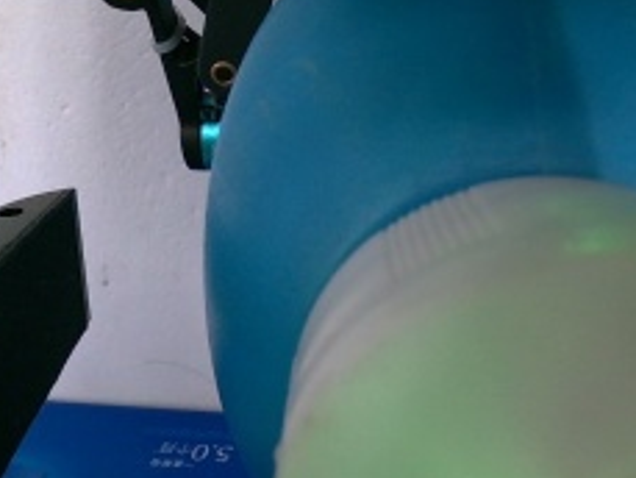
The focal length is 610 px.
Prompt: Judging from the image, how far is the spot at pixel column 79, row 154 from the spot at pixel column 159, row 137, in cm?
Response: 3.6

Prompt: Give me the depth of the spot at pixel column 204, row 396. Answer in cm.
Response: 28.8

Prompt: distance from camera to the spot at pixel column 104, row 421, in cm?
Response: 27.7

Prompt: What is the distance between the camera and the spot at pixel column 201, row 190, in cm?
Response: 25.3

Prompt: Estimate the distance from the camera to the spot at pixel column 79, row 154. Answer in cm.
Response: 24.6

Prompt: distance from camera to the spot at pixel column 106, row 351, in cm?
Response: 27.9

